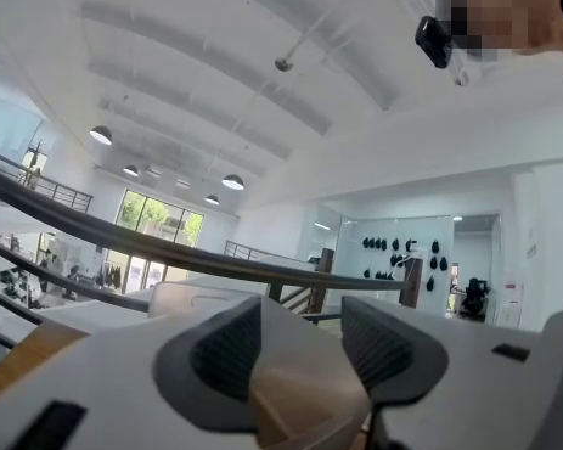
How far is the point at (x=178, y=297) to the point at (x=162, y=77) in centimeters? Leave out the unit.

467

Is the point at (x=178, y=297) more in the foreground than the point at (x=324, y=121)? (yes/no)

yes

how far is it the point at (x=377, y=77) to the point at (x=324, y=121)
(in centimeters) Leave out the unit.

149

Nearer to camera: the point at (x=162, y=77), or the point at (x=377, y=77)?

point at (x=377, y=77)

